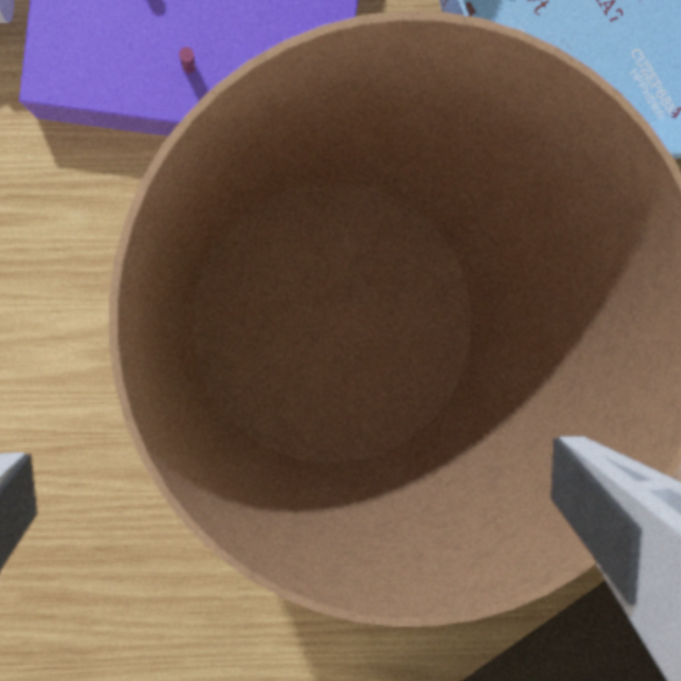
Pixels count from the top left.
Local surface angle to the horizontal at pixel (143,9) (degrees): 0
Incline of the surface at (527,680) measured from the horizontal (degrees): 90
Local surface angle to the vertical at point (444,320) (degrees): 90
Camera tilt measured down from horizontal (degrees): 83
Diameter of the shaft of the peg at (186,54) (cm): 0.5
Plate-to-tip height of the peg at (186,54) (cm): 1.2
